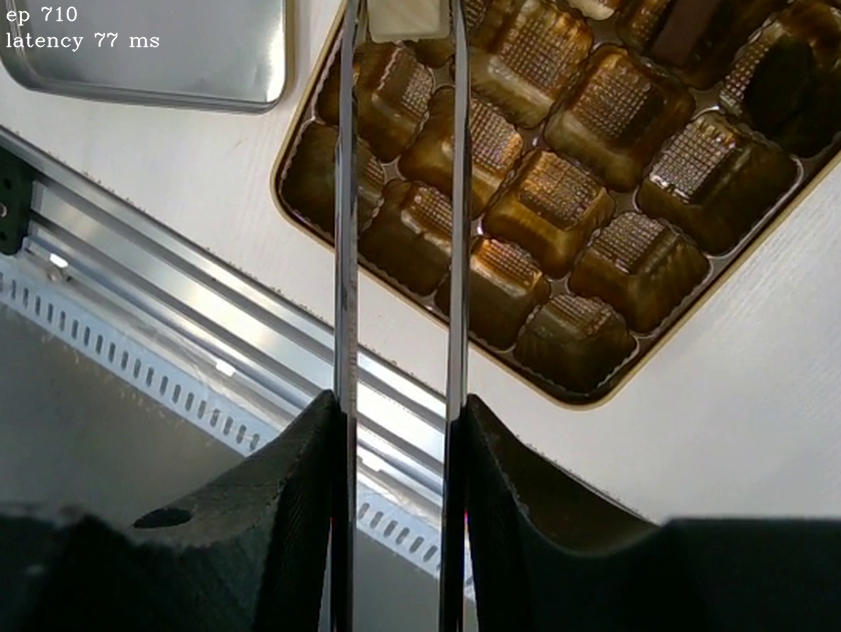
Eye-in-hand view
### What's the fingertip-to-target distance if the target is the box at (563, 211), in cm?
15.4 centimetres.

